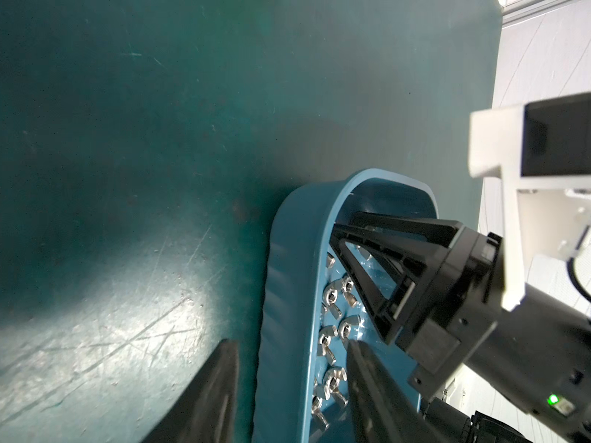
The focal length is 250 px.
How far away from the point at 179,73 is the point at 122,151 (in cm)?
4.9

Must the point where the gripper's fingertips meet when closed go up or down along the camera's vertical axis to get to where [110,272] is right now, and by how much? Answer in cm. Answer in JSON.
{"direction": "up", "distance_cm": 2.5}

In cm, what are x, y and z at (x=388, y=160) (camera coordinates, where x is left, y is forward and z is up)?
(-10.4, 28.0, 6.5)

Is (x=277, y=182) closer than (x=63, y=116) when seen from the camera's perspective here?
No

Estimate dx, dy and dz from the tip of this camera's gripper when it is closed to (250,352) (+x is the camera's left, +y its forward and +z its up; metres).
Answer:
(0.032, 0.085, -0.041)

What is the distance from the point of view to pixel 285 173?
184mm

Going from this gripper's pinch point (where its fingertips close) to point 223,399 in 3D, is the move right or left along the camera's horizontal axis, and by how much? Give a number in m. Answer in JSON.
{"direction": "left", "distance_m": 0.023}

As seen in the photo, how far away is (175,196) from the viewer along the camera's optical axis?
13.5 cm

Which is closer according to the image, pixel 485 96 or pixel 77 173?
pixel 77 173

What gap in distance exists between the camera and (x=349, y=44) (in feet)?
0.711

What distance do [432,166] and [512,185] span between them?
0.289 metres

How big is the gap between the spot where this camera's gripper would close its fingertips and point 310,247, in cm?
5.2

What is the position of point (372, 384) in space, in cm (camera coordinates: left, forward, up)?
(-2.2, 7.1, -4.3)

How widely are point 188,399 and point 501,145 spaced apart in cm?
14.5

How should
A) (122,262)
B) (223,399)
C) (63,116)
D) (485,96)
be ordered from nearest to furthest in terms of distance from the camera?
(223,399), (63,116), (122,262), (485,96)

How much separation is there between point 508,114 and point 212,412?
0.152 metres

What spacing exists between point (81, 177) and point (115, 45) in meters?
0.059

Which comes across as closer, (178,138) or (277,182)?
(178,138)

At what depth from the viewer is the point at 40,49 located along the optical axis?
9.6 cm

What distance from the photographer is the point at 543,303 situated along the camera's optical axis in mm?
141

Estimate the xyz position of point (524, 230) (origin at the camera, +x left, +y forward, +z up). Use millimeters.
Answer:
(-98, 106, -4)

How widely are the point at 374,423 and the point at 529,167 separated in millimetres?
108

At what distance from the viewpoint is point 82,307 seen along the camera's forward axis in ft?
0.376

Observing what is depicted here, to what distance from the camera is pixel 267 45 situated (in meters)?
0.163

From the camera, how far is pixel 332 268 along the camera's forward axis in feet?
0.755

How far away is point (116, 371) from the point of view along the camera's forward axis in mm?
127

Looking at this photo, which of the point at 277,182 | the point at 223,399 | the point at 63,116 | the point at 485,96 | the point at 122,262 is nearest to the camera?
the point at 223,399
